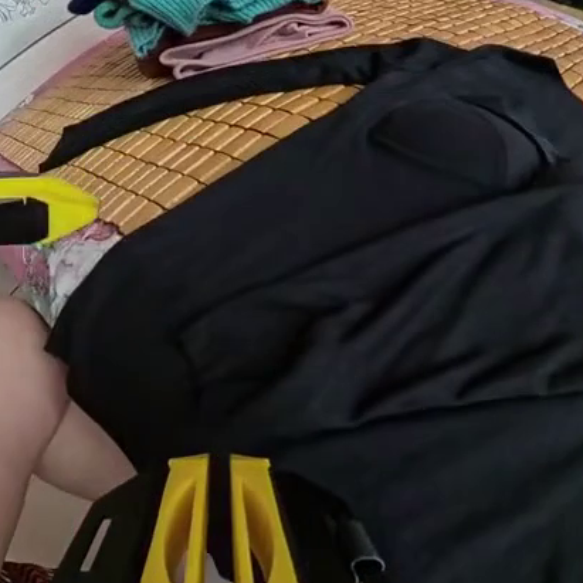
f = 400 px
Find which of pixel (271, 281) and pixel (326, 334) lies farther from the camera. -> Pixel (271, 281) is more distant.
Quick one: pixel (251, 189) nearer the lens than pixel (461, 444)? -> no
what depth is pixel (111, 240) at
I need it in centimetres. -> I'd say 42 centimeters.
